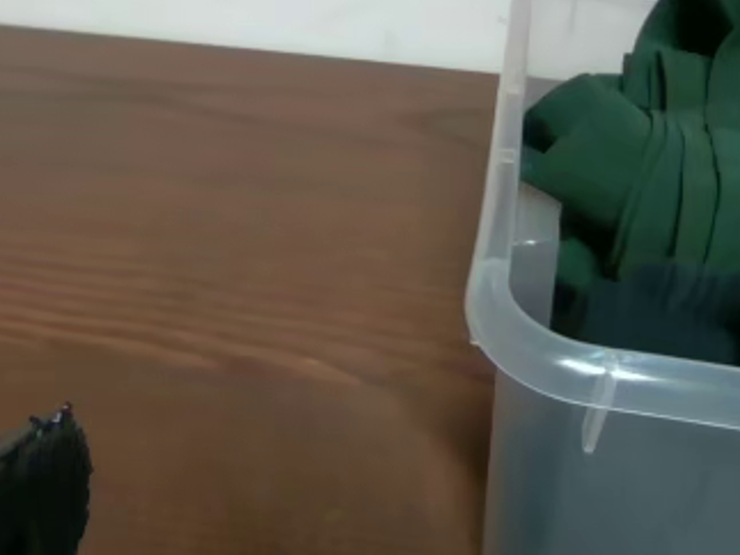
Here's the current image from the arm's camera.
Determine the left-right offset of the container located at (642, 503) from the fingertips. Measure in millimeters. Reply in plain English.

The left/right gap between the gripper fingers and the container located at (642, 503) measures 56 millimeters right.

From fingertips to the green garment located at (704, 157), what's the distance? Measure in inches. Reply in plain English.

Measured at the fingertips, my distance to the green garment located at (704, 157) is 7.7 inches.

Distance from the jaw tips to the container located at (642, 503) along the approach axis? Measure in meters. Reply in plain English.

Looking down the gripper's axis, the fingertips are behind the container located at (642, 503) by 0.064 meters.

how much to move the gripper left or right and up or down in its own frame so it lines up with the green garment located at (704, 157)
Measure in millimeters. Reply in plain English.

The sideways and vertical offset from the gripper's axis to the green garment located at (704, 157) is 97 millimeters right and 33 millimeters down.

